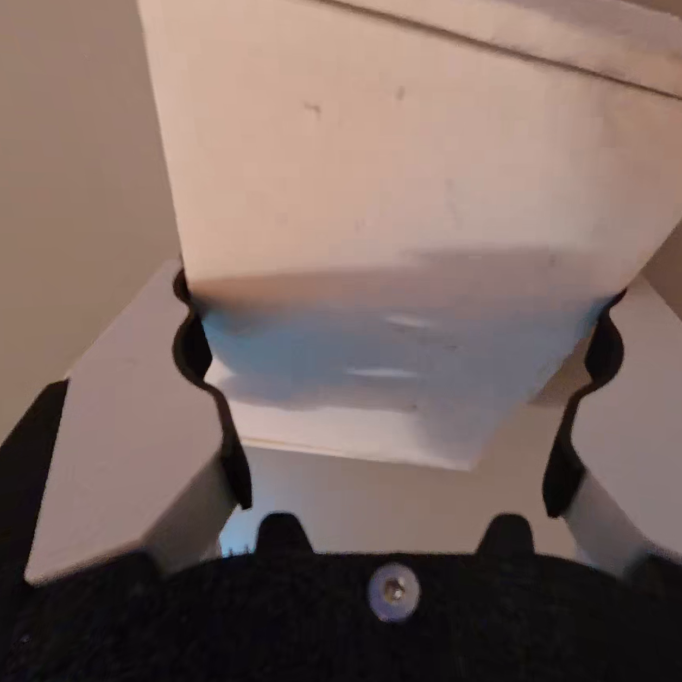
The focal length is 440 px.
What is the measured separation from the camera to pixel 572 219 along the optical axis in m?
0.082

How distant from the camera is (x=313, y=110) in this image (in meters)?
0.073

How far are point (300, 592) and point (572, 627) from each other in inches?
1.18

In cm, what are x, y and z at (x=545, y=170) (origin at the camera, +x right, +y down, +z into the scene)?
(3.9, -3.3, 7.4)

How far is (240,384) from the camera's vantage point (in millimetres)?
141

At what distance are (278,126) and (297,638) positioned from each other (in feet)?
0.245

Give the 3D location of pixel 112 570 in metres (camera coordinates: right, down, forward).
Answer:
(-0.028, 0.028, 0.064)

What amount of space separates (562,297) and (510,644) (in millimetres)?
75

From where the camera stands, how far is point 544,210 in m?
0.081

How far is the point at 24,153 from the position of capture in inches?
7.71

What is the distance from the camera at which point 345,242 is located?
9.5 cm

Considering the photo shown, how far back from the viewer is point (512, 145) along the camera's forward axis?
0.072 metres

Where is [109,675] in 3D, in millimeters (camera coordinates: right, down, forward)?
(-22, 32, 51)

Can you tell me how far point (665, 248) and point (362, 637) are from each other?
0.171m

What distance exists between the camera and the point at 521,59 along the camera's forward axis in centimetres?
6.1

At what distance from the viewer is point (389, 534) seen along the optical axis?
32.2 cm
